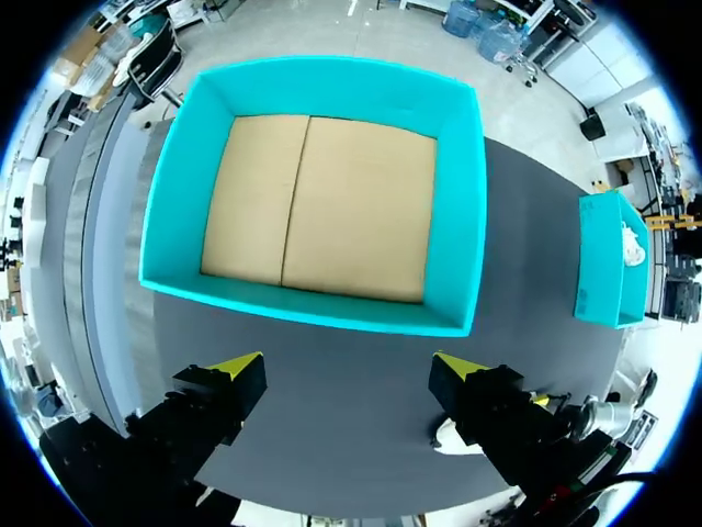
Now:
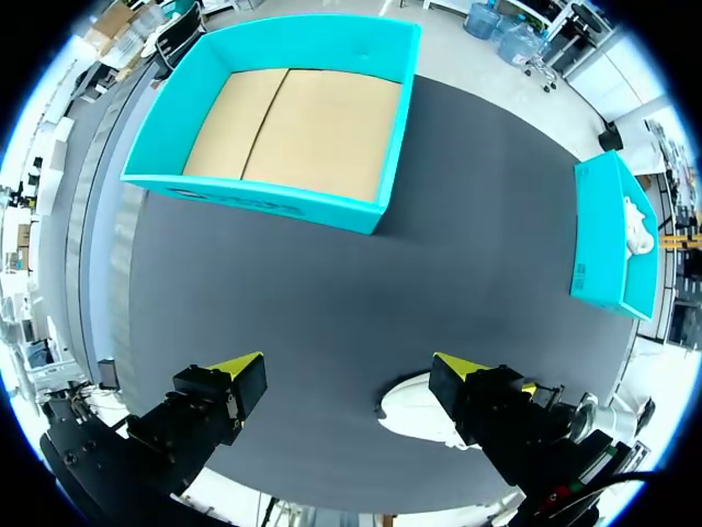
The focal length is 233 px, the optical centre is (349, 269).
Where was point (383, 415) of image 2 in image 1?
[438, 445]
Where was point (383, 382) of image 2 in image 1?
[434, 417]
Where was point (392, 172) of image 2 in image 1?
[476, 301]
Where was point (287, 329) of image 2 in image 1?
[353, 397]
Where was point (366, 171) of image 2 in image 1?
[416, 250]
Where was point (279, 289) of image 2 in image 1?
[342, 367]
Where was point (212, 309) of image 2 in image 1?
[272, 389]
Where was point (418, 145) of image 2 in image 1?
hidden
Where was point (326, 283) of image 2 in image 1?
[386, 357]
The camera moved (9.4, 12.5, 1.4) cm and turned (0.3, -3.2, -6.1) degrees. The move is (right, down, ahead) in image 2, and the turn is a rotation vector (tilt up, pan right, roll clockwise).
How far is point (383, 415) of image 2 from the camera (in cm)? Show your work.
Match in image 1: (438, 445)
Lens distortion: too large to triangulate
Depth by eye ~ 27.4 cm
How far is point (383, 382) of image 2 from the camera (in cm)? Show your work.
Match in image 1: (434, 417)
Lens distortion: too large to triangulate
Depth by eye ~ 32.5 cm
